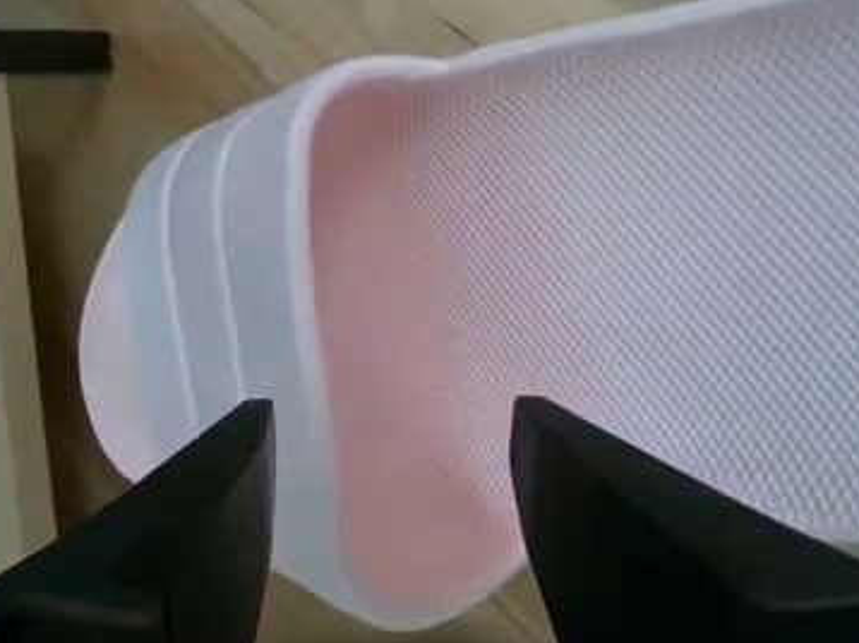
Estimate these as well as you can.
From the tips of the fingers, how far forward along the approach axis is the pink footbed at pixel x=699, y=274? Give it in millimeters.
about 36 millimeters

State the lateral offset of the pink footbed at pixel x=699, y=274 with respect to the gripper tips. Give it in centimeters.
5.6 centimeters to the right

